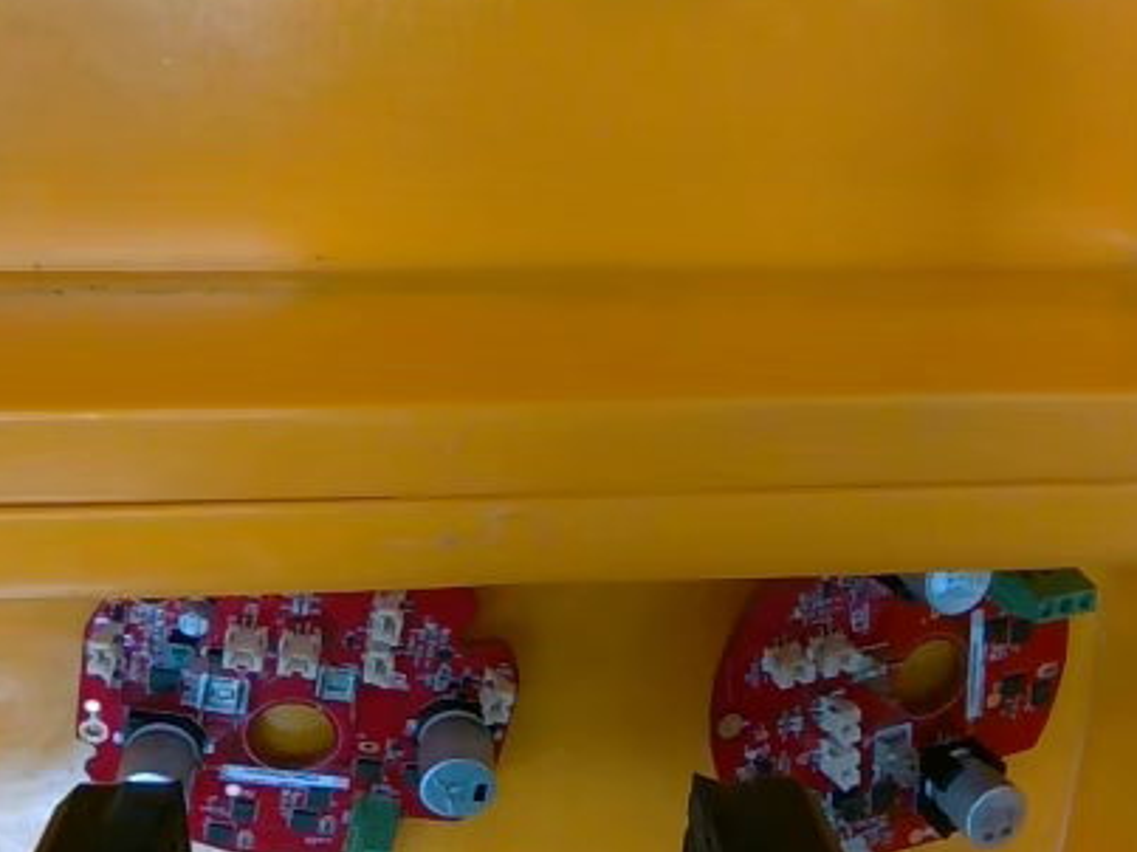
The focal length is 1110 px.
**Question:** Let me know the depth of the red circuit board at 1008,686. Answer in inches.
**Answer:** 10.0 inches.

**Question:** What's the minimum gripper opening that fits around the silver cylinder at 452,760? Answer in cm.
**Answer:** 1.5 centimeters.

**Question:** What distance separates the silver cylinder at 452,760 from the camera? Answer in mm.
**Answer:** 225 millimeters.

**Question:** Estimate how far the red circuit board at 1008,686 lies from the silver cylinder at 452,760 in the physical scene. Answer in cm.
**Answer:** 13.3 centimeters.

